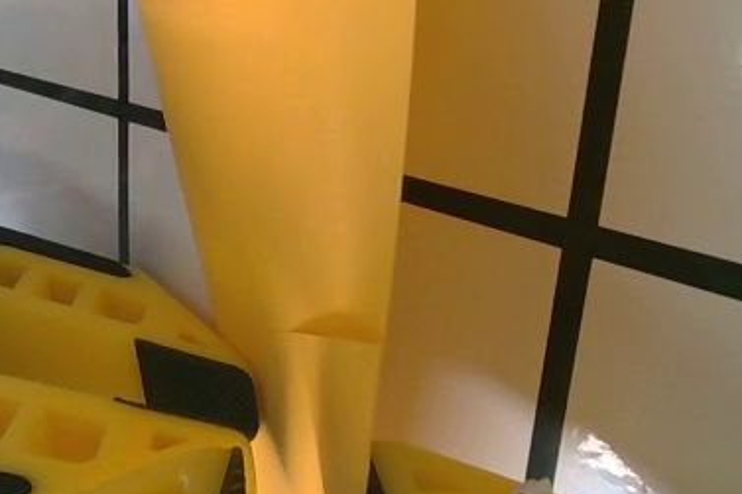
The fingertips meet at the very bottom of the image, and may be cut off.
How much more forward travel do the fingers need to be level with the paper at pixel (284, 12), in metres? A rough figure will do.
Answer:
0.04
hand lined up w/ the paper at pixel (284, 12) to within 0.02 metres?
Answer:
No
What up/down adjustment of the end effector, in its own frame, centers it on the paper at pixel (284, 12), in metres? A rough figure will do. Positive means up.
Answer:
0.05
